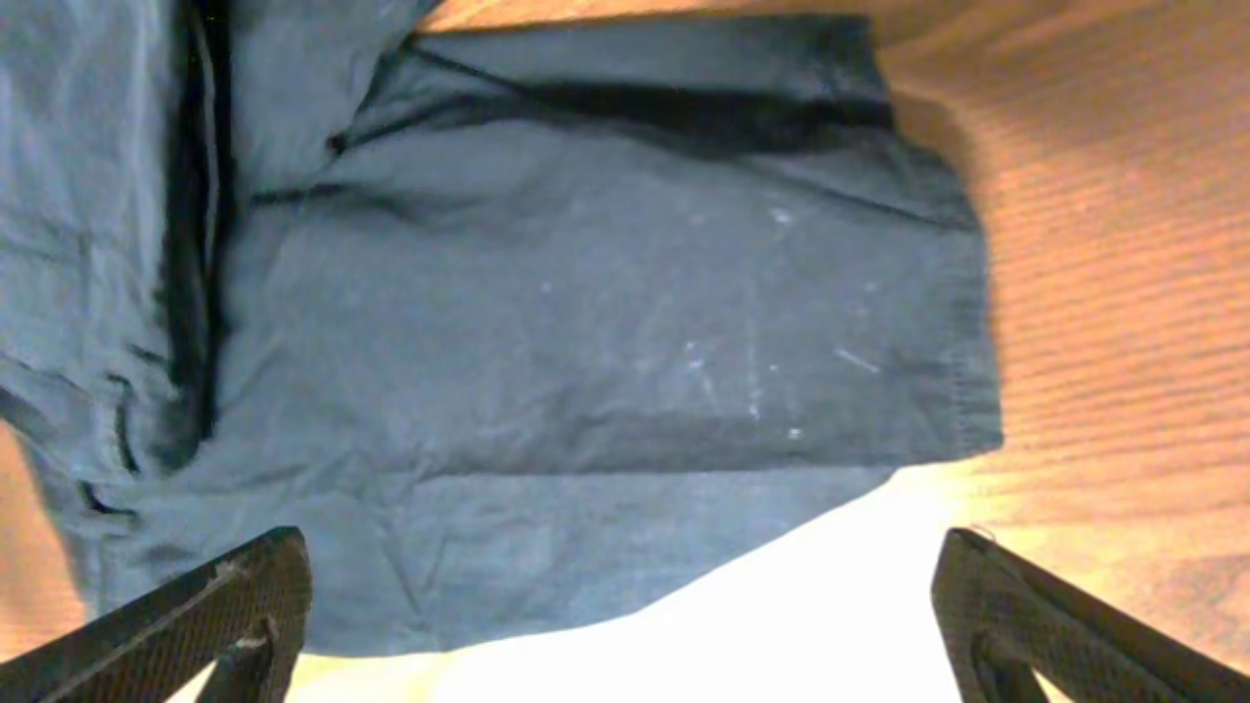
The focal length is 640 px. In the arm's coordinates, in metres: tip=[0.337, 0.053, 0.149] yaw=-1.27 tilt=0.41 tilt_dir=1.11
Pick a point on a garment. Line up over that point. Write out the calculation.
Garment: pixel (500, 303)
Going straight down, the gripper lands at: (744, 380)
Offset right in the picture ≈ -0.103 m
Offset up in the picture ≈ 0.027 m
Picture right, in the arm's axes = (cos(yaw), sin(yaw)) = (cos(-1.27), sin(-1.27)) = (0.296, -0.955)
Picture up, in the arm's axes = (-sin(yaw), cos(yaw)) = (0.955, 0.296)
Move = offset right × picture right + offset up × picture up = -0.103 × (0.296, -0.955) + 0.027 × (0.955, 0.296) = (-0.005, 0.106) m
New position = tip + move = (0.337, 0.053) + (-0.005, 0.106) = (0.332, 0.159) m
Distance to move = √((-0.005)² + 0.106²) = 0.106 m
Lined up to begin with (within 0.02 m)? 0.106 ≥ 0.02, so no
